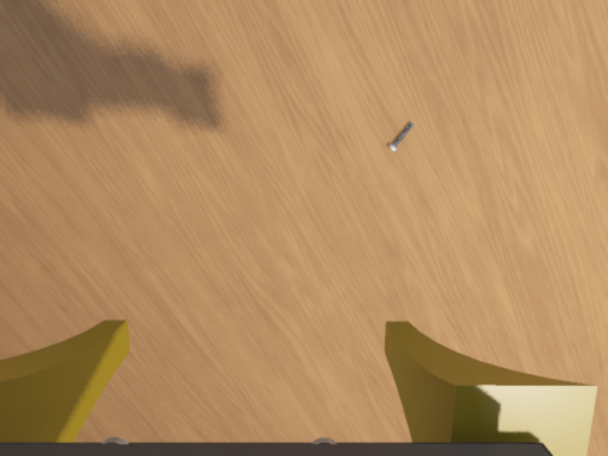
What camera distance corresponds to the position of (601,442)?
46.1 cm

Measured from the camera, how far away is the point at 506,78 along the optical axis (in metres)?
0.315

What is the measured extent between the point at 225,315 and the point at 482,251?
0.267 m

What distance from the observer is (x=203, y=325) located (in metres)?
0.463

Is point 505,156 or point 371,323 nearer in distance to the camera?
point 505,156

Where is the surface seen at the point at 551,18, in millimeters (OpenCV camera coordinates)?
(173, -147, 295)

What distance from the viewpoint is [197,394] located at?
514 mm

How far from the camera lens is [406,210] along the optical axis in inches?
14.66

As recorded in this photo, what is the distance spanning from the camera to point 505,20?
11.78 inches

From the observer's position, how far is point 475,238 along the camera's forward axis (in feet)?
1.230

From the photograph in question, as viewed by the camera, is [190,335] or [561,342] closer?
[561,342]

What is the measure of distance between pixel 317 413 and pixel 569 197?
353mm

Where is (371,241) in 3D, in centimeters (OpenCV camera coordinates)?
(6.2, 1.3, 39.0)

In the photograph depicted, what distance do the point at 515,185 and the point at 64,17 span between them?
392mm

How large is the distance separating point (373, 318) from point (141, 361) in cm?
28.1

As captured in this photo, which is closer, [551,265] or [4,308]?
[551,265]

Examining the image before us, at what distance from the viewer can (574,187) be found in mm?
344
